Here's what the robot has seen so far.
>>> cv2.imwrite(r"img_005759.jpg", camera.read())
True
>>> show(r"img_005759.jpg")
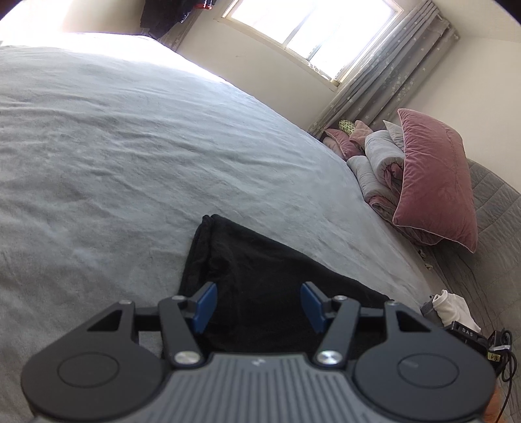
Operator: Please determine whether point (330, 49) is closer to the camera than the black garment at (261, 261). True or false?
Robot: False.
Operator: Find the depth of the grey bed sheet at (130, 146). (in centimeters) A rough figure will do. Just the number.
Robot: 28
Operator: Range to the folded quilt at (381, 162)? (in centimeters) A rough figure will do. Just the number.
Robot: 92
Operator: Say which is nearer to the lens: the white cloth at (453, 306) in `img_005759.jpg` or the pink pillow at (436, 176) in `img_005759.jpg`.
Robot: white cloth
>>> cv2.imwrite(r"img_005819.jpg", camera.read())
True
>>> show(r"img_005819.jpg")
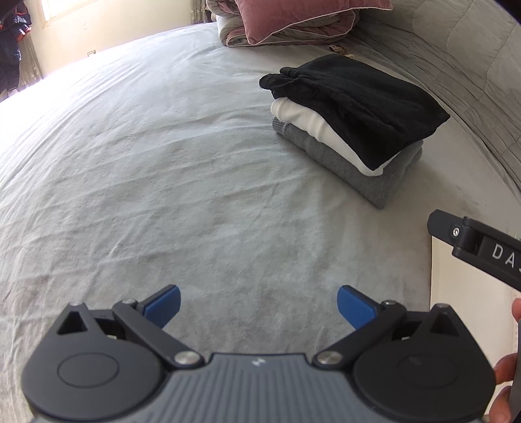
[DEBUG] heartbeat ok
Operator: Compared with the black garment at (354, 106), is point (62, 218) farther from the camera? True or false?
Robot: True.
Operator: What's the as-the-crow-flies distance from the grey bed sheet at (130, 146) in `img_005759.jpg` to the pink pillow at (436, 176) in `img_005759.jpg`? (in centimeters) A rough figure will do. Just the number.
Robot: 97
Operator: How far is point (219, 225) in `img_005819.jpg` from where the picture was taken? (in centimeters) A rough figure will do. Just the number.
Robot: 25
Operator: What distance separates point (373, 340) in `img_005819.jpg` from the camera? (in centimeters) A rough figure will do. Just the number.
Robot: 6
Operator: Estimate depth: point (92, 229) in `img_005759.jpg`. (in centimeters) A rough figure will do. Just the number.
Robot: 17
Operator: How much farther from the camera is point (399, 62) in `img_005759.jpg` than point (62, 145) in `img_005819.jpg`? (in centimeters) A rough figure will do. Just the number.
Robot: 131
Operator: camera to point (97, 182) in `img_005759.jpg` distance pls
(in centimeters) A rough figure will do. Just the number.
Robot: 20
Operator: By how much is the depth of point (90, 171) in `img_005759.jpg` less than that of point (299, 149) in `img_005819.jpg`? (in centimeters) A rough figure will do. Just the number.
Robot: 12
